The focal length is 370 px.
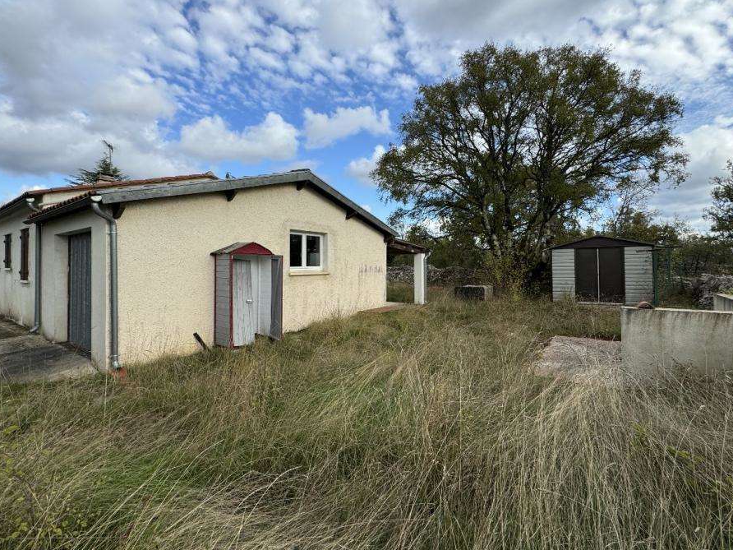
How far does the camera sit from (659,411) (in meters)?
2.80

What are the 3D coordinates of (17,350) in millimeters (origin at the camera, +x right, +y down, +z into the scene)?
(-5893, 1260, 6522)

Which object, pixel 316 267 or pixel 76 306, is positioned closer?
pixel 76 306

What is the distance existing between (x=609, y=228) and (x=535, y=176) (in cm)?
1006

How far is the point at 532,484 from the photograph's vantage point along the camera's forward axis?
2.06 meters

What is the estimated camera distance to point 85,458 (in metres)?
2.49

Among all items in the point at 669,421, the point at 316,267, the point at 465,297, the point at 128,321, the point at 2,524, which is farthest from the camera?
the point at 465,297

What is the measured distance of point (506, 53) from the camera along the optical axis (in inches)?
596

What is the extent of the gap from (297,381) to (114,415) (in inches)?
68.7

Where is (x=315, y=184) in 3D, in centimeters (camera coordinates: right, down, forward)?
(-126, -229, 916)

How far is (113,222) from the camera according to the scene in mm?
5786

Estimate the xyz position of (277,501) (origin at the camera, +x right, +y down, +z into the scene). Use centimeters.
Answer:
(-54, 139, 234)

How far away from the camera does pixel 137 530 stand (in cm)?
192

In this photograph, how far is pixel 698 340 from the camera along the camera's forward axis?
15.3ft

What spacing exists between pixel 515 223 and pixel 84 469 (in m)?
16.5

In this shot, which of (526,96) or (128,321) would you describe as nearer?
(128,321)

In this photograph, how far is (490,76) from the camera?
1551cm

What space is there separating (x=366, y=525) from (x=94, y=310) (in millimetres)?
6034

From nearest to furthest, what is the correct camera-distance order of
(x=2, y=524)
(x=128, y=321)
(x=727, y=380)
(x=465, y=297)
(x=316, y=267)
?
(x=2, y=524) → (x=727, y=380) → (x=128, y=321) → (x=316, y=267) → (x=465, y=297)

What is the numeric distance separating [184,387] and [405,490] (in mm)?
3206

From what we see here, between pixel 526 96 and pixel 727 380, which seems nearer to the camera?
pixel 727 380

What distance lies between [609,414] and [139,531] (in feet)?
9.83

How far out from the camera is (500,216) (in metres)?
16.0
